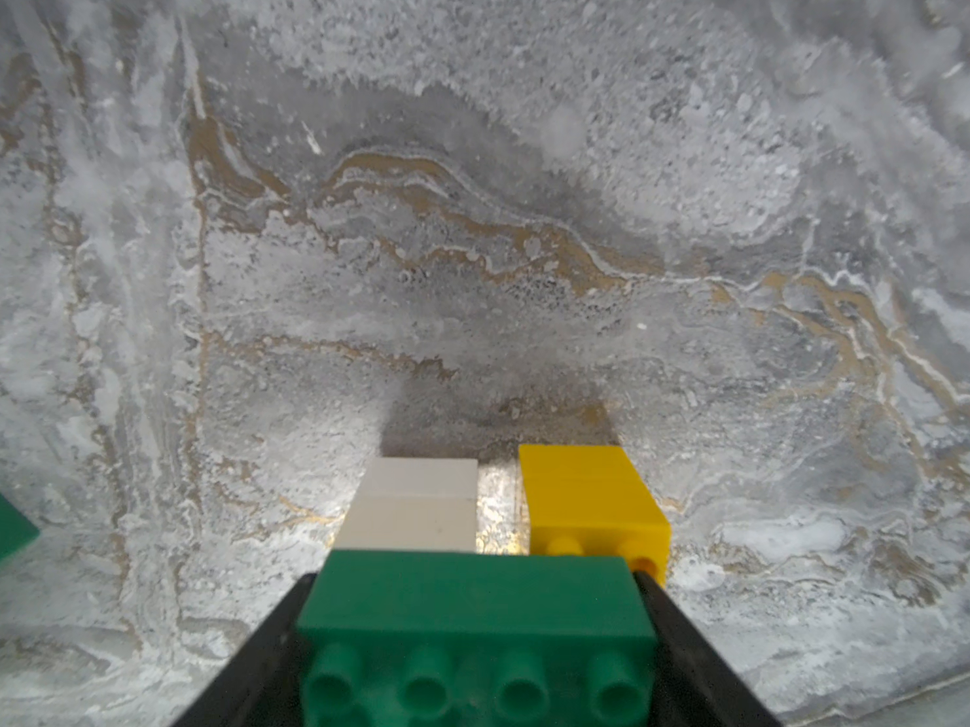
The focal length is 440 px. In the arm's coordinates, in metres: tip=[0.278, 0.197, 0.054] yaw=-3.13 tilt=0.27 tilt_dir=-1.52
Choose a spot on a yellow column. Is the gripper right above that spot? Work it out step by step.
Yellow column: at (590, 502)
Going straight down, the gripper lands at: (481, 600)
Offset right in the picture ≈ 0.025 m
Offset up in the picture ≈ 0.016 m
Picture right, in the arm's axes = (cos(yaw), sin(yaw)) = (cos(-3.13), sin(-3.13)) = (-1.000, -0.012)
Picture up, in the arm's axes = (-sin(yaw), cos(yaw)) = (0.012, -1.000)
Move = offset right * picture right + offset up * picture up = 0.025 * (-1.000, -0.012) + 0.016 * (0.012, -1.000) = (-0.025, -0.016) m
New position = tip + move = (0.278, 0.197) + (-0.025, -0.016) = (0.253, 0.181) m
Distance to move = sqrt((-0.025)^2 + (-0.016)^2) = 0.030 m
Lined up (within 0.02 m)? 0.030 >= 0.02, so no
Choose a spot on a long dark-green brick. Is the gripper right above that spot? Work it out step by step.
Long dark-green brick: at (475, 644)
Going straight down, the gripper lands at: (481, 600)
Offset right in the picture ≈ -0.001 m
Offset up in the picture ≈ 0.010 m (as if seen from straight overhead; perspective puts the point's pixel below the landing spot)
Picture right, in the arm's axes = (cos(yaw), sin(yaw)) = (cos(-3.13), sin(-3.13)) = (-1.000, -0.012)
Picture up, in the arm's axes = (-sin(yaw), cos(yaw)) = (0.012, -1.000)
Move = offset right * picture right + offset up * picture up = -0.001 * (-1.000, -0.012) + 0.010 * (0.012, -1.000) = (0.001, -0.010) m
New position = tip + move = (0.278, 0.197) + (0.001, -0.010) = (0.279, 0.187) m
Distance to move = sqrt(0.001^2 + (-0.010)^2) = 0.010 m
Lined up (within 0.02 m)? 0.010 < 0.02, so yes
